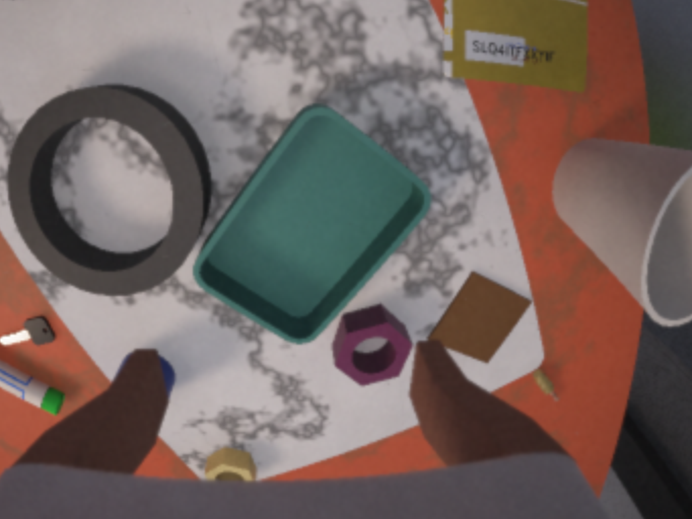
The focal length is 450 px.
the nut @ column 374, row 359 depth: 255 millimetres
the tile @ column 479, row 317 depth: 259 millimetres
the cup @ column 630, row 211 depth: 160 millimetres
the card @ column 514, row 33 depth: 195 millimetres
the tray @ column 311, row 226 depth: 223 millimetres
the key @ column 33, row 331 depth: 229 millimetres
